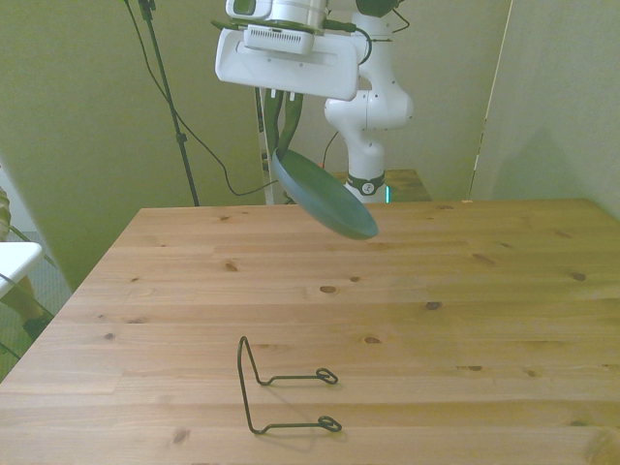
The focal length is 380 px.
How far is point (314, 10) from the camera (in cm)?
47.4
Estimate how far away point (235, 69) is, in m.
0.524
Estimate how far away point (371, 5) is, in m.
0.532
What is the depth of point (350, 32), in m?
0.495
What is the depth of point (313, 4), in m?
0.471
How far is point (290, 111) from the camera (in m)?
0.532
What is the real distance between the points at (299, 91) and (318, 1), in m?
0.109
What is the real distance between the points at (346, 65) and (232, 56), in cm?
15.9
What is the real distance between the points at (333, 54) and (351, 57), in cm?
2.4
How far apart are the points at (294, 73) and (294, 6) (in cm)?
7.8
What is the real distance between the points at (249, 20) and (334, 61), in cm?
12.2
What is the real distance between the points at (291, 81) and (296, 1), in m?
0.094
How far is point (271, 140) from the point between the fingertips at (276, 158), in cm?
2.8
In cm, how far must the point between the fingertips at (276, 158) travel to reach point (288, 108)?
7.6
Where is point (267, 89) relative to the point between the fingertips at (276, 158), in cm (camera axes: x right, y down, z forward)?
-0.9, -9.0, -3.6
